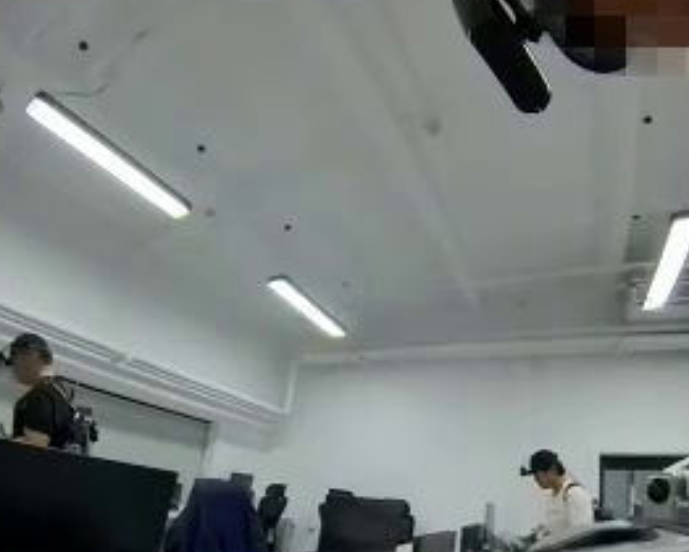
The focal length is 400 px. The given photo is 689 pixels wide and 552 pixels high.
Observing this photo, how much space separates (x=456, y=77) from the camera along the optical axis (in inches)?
95.80

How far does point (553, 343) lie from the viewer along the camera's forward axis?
3775mm

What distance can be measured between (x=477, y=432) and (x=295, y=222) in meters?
2.878

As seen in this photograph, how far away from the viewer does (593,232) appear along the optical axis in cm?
334.4

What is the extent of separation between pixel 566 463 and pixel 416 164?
3.167 m

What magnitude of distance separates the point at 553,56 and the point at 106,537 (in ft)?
9.851

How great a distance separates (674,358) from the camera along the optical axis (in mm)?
3422

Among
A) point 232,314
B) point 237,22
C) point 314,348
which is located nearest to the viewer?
point 237,22

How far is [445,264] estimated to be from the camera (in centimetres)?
408.0

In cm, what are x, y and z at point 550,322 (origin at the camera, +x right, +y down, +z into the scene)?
(228.8, 43.1, 412.3)

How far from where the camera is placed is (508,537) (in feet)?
10.385

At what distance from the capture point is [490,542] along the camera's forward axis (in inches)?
118.82

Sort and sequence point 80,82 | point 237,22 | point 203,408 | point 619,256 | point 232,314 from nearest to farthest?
point 237,22, point 80,82, point 619,256, point 203,408, point 232,314

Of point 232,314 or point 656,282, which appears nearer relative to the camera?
point 656,282

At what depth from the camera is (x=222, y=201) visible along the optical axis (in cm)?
357.7

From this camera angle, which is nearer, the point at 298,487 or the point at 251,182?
the point at 251,182

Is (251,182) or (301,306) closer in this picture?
(251,182)

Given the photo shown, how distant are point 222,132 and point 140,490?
2680 millimetres

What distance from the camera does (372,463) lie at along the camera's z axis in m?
4.223

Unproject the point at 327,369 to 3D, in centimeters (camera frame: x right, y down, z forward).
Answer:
(-23.0, 123.4, 518.8)

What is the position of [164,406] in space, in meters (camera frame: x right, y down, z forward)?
(-2.055, 1.396, 4.077)

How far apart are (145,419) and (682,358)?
5860 millimetres

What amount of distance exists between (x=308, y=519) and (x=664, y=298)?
4.371 meters
